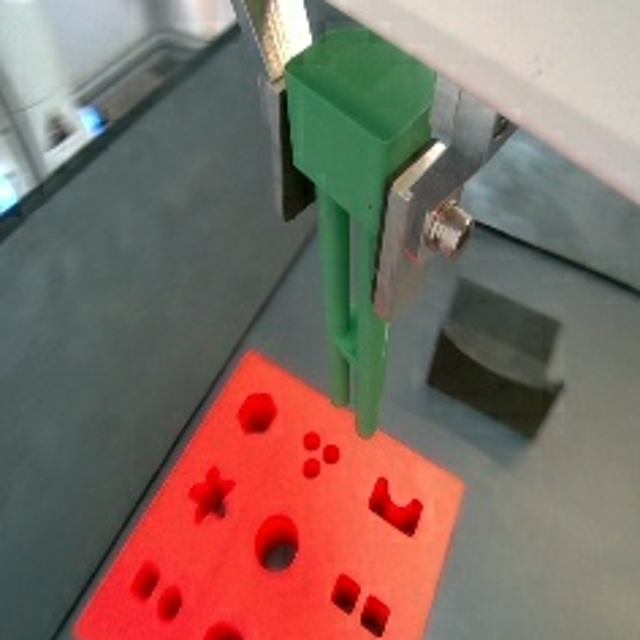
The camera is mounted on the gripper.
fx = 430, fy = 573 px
the board located at (277,535) camera distance: 378 mm.
the spot at (375,530) depth: 349 mm.
the spot at (183,36) depth estimate: 1002 mm.
